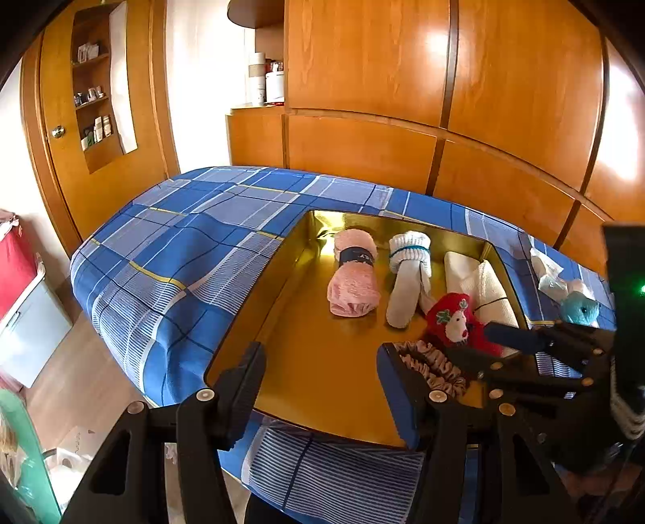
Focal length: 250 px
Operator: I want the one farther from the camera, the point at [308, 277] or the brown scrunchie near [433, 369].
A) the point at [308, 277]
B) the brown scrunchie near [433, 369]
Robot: A)
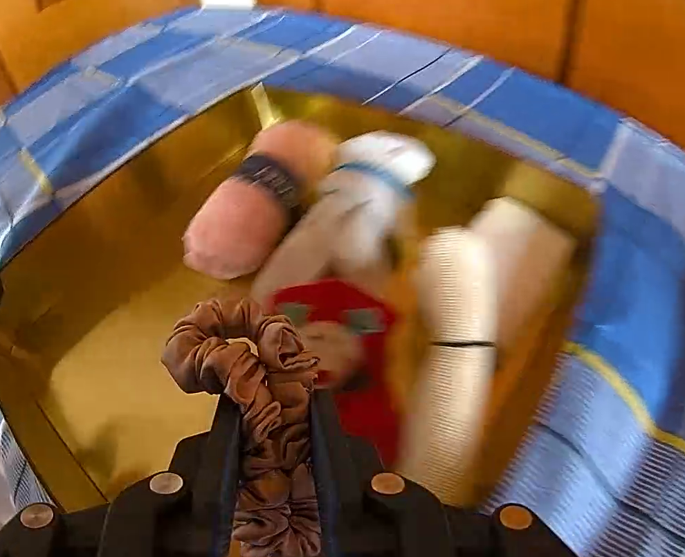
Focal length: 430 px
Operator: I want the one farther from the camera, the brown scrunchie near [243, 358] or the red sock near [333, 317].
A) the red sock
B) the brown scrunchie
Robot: A)
